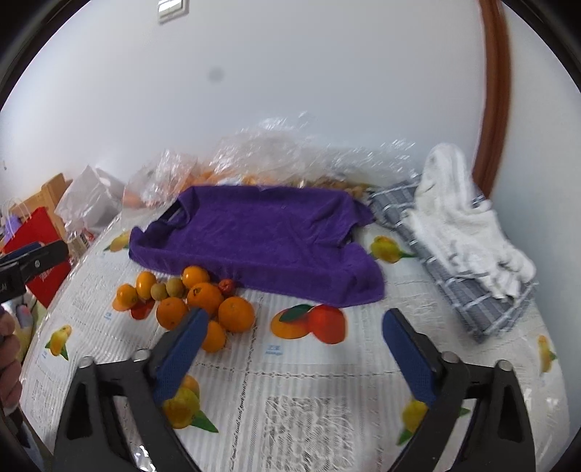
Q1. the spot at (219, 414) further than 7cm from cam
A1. yes

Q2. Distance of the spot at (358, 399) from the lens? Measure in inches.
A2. It's roughly 6.6in from the lens.

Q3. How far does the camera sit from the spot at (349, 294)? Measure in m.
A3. It's roughly 0.250m from the lens.

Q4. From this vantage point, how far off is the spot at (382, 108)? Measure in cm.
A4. About 40.4cm.

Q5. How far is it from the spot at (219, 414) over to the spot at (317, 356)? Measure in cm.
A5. It's about 11.5cm.

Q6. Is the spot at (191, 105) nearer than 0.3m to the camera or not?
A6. no

